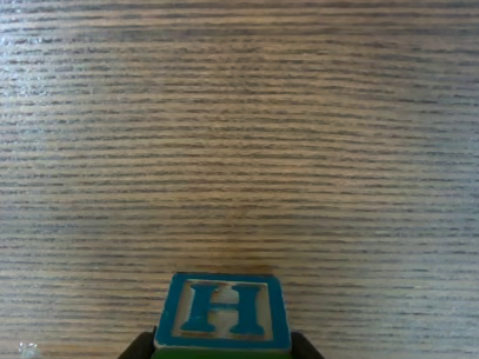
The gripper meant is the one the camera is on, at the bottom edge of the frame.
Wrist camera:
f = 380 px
The distance separating the blue-faced top cube near x=224, y=310 from the fingertips is 12 mm.
